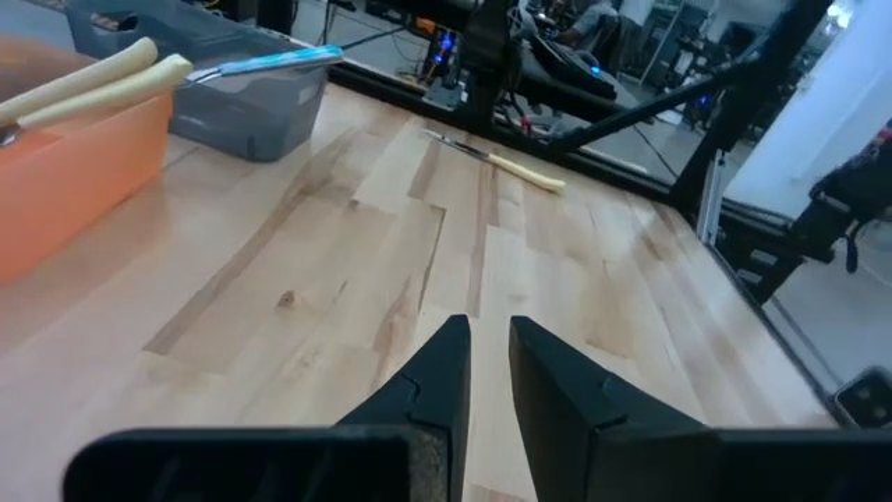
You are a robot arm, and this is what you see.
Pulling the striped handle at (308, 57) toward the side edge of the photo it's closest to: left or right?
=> left
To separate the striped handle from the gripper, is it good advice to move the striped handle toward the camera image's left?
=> yes
